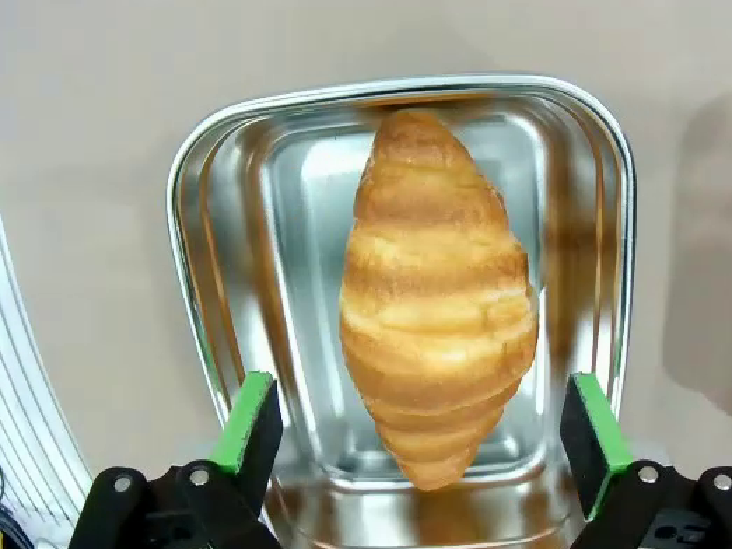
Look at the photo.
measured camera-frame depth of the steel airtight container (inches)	5.8
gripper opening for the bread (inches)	2.4
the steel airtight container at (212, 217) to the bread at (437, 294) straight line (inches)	2.9
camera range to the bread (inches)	5.8
